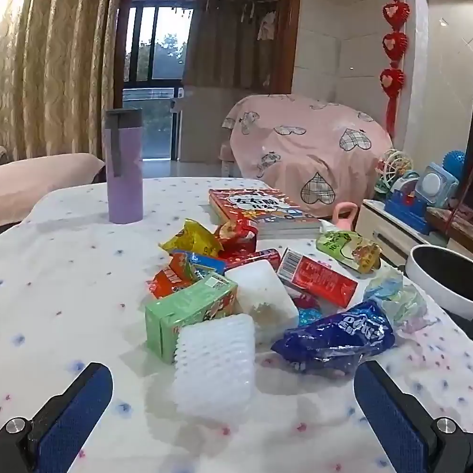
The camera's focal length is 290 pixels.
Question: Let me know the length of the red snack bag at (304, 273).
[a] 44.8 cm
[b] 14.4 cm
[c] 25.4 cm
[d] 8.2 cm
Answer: d

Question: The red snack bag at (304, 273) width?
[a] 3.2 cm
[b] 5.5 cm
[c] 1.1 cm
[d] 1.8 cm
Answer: a

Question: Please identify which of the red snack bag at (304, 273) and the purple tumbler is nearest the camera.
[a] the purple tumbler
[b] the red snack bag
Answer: b

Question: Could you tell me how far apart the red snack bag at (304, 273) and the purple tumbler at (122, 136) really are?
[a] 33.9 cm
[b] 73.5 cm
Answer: a

